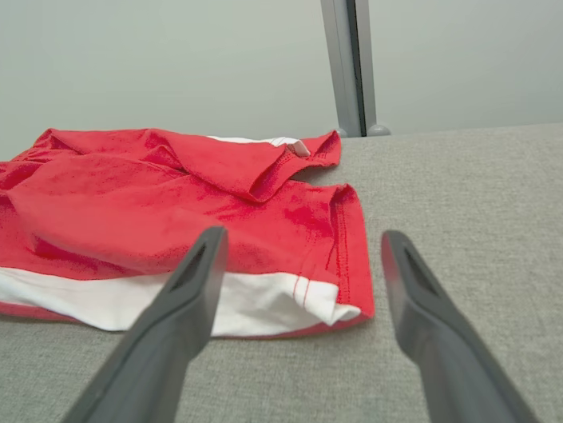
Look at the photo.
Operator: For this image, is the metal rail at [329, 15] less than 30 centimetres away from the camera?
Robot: No
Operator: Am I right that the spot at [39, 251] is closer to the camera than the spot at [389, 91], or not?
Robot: Yes
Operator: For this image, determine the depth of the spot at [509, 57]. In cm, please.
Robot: It's 52.7 centimetres away.
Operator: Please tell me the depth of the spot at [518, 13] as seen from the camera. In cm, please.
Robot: Around 49.5 centimetres.
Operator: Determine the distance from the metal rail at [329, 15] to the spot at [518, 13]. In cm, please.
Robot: They're about 25.7 centimetres apart.
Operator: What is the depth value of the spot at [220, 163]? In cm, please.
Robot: I'd say 29.6 centimetres.
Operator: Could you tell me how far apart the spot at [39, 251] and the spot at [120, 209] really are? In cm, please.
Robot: I'd say 5.5 centimetres.
